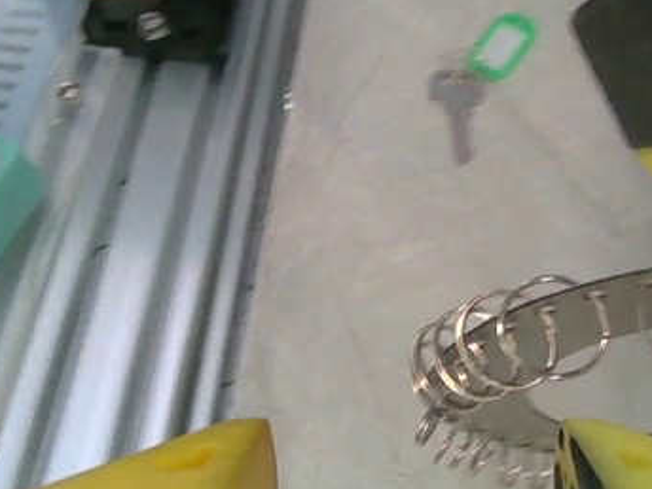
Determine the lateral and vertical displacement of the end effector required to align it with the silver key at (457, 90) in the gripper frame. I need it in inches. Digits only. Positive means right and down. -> (0.9, 1.9)
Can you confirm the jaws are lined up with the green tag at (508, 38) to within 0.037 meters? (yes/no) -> no
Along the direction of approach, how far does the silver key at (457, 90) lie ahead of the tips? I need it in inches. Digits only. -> 10.8
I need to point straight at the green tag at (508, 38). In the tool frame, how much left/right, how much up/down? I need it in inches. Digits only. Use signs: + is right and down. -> (2.0, 1.3)
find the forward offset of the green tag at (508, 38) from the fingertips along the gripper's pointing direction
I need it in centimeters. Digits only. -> 30.7
